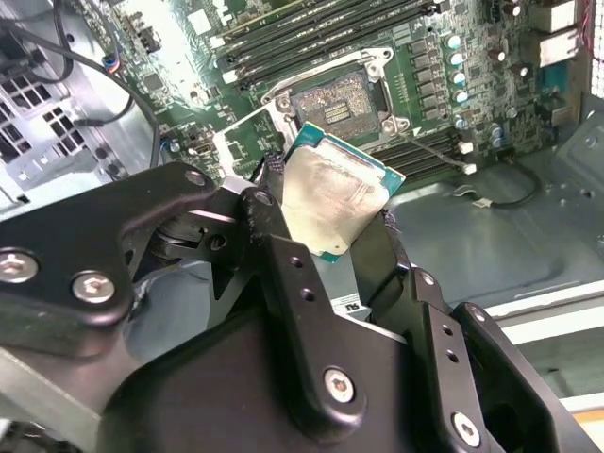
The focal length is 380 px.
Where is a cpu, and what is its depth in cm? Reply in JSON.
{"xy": [335, 202], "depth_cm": 14.7}
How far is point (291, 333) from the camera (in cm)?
6.8
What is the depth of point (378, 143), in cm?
30.5
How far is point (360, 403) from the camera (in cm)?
6.2
